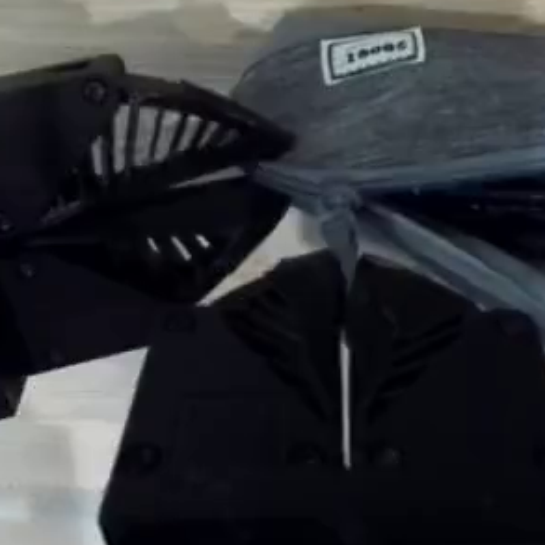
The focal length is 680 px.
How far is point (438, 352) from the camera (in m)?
0.131
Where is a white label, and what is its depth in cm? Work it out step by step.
Position in the image: (359, 54)
Endpoints: (323, 63), (424, 49)
Span in pixels = √((424 - 323)² + (63 - 49)²) = 102 px
Real span ≈ 3.6 cm
Distance = focal length · real span / span in pixels = 680 · 3.6 / 102 = 24.0 cm
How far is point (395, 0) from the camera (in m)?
0.278
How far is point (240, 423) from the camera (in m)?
0.115
